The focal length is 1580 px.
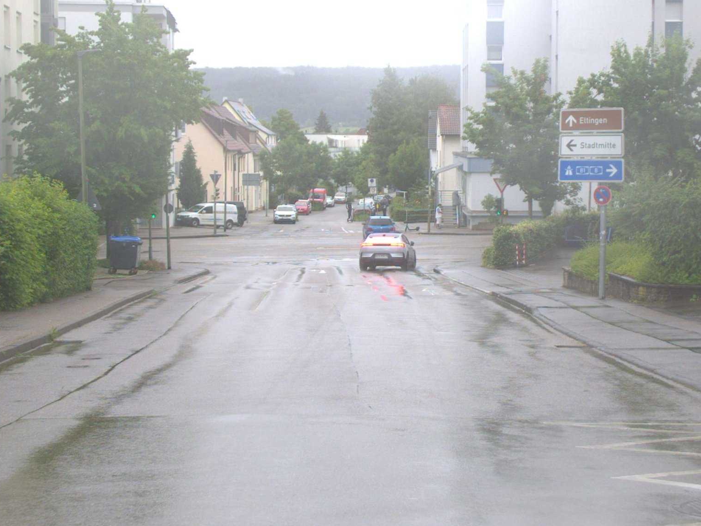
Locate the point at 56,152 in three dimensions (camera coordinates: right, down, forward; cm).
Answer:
(-1163, -435, 6254)

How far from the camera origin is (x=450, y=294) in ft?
114

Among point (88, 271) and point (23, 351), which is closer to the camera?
point (23, 351)

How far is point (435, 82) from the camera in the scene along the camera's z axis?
34.3 meters

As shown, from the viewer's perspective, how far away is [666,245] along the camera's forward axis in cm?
3787

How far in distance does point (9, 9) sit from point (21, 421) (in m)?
48.5

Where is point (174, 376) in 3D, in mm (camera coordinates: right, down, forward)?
(-2017, 1290, 18088)

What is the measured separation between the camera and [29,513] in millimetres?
8938

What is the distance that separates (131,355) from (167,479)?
36.2 ft

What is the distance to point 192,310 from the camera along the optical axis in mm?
32441

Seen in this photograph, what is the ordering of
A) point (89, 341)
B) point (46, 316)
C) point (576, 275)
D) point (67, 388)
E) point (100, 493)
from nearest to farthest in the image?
point (100, 493) → point (67, 388) → point (89, 341) → point (46, 316) → point (576, 275)

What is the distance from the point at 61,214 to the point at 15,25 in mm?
29471

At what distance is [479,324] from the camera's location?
3448cm

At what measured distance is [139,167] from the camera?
58.8 metres

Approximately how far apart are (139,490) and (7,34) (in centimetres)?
5234

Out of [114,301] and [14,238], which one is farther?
[114,301]

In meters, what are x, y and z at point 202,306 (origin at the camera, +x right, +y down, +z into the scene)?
(-3.23, 0.93, 34.42)

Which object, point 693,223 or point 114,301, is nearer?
point 693,223

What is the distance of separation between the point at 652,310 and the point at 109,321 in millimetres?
10189

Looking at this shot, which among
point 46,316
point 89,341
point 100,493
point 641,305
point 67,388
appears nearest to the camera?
point 100,493

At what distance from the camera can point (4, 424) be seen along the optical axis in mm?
13430

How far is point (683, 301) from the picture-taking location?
31177 mm

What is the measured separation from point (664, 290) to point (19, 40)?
38003 millimetres
